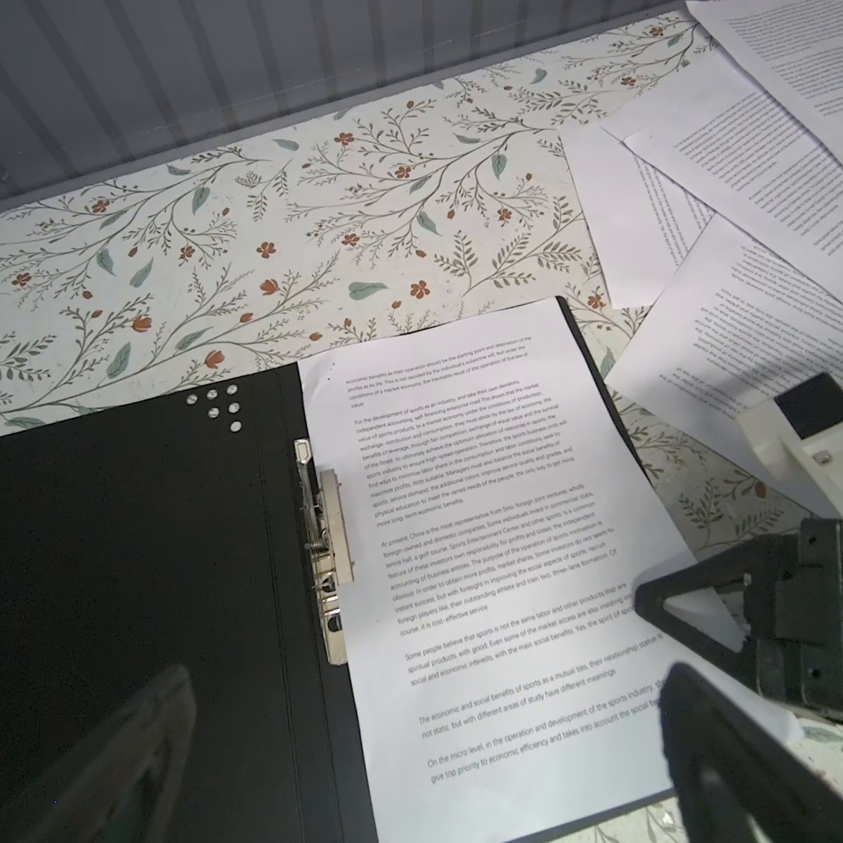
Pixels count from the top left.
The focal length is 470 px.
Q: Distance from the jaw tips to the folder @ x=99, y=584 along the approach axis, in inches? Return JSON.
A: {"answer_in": 7}
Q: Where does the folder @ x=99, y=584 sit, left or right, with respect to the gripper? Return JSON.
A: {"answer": "left"}
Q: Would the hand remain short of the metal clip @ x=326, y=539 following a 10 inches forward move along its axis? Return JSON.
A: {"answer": false}
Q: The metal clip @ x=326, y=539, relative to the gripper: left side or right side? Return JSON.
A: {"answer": "left"}
